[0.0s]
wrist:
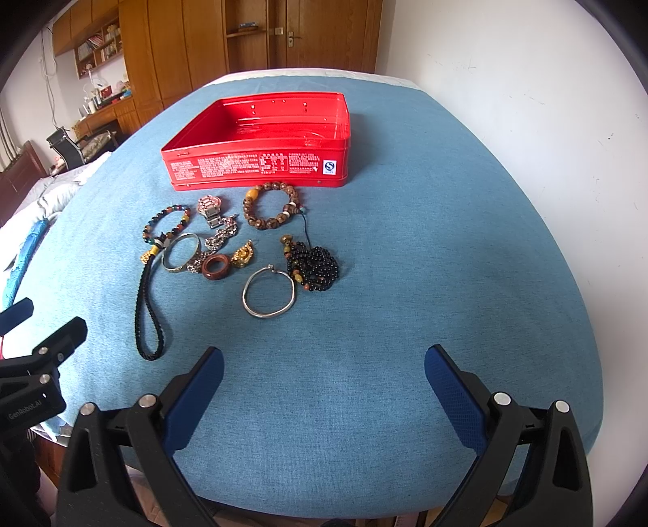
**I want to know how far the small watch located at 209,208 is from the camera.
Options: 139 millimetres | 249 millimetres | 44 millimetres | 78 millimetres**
249 millimetres

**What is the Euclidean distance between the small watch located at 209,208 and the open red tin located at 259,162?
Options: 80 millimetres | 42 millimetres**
80 millimetres

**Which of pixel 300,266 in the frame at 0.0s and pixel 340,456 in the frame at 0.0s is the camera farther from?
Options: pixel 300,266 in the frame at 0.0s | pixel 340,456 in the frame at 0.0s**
pixel 300,266 in the frame at 0.0s

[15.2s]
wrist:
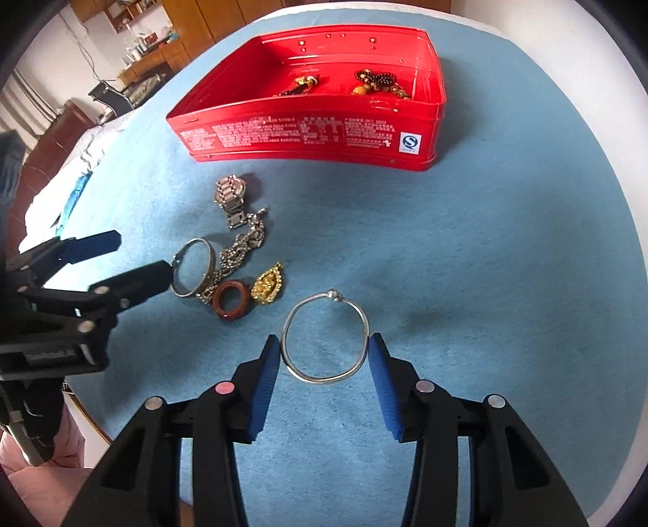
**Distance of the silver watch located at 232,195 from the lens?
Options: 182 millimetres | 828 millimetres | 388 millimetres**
182 millimetres

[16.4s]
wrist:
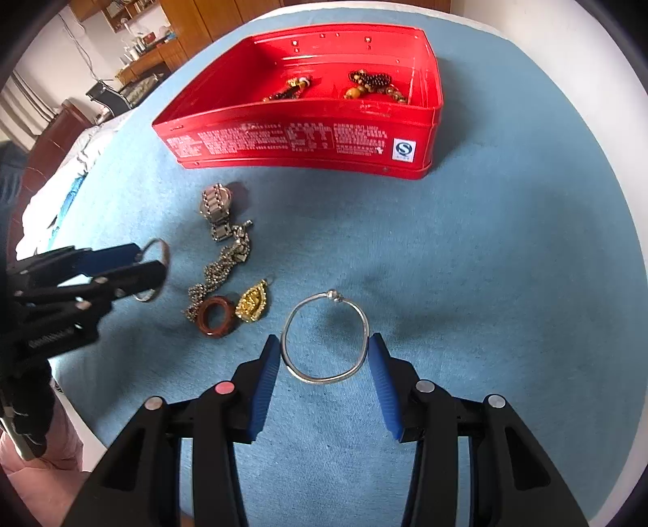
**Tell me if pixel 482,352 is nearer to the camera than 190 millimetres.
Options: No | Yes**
Yes

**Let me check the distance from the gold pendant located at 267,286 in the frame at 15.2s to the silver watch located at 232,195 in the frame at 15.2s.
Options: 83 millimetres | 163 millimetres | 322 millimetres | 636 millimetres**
83 millimetres

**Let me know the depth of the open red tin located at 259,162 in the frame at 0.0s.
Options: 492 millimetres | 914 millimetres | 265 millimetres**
265 millimetres

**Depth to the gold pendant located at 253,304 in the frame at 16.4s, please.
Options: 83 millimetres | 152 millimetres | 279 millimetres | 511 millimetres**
152 millimetres

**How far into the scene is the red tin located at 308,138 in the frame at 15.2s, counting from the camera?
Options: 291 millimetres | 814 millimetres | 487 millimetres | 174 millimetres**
174 millimetres

